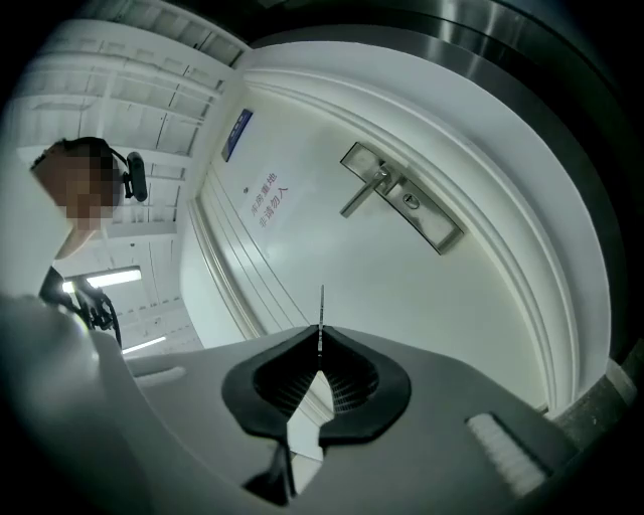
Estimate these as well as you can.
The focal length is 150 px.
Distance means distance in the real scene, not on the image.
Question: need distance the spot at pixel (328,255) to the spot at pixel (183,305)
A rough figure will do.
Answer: Just about 3401mm.

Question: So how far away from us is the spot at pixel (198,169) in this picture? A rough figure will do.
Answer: The camera is 763mm from the spot at pixel (198,169).

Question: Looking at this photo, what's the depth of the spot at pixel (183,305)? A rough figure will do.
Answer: That's 2255mm.

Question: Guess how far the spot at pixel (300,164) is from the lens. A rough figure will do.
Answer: 431mm or so.

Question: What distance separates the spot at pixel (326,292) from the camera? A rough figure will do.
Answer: Depth: 436mm.

